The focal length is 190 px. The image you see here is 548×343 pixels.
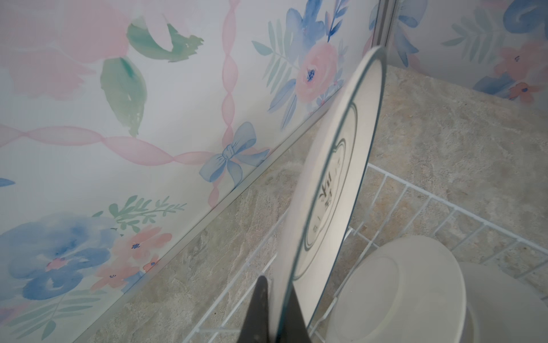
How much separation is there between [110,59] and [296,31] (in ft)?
0.981

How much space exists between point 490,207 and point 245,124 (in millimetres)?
430

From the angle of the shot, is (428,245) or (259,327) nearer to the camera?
(259,327)

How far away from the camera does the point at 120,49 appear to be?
0.216 m

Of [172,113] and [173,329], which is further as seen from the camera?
[173,329]

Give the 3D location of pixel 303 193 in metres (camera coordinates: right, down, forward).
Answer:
(0.012, 0.006, 0.066)

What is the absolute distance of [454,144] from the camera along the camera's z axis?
367 mm

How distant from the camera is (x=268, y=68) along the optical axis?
357mm

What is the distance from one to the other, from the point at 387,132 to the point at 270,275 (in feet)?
1.198

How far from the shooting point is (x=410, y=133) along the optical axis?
40.1cm

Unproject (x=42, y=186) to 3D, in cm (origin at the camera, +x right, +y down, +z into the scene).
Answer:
(-27.3, 1.1, 23.0)

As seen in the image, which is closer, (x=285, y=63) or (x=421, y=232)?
(x=421, y=232)

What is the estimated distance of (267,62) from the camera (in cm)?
35.1

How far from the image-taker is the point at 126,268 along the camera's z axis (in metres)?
0.370

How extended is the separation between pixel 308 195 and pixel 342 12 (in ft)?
1.632

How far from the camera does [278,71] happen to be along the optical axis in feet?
1.233

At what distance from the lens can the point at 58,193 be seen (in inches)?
9.61
